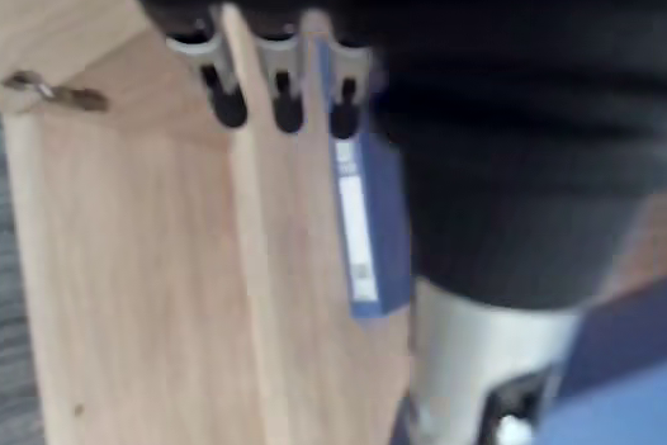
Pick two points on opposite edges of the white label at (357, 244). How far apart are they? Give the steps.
Physical span ~ 12.9 cm
Opposite edges: (348, 176), (366, 300)
Span in the image = sqrt((366 - 348)**2 + (300 - 176)**2) = 125 px
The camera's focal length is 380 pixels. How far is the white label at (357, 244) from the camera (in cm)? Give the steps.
Distance = focal length * physical span / span in the image = 380 * 12.9 / 125 = 39.2 cm
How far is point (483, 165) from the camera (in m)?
0.056
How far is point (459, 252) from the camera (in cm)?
6.4
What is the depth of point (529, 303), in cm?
6.6
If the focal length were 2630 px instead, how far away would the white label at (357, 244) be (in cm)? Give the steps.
Distance = focal length * physical span / span in the image = 2630 * 12.9 / 125 = 271.4 cm
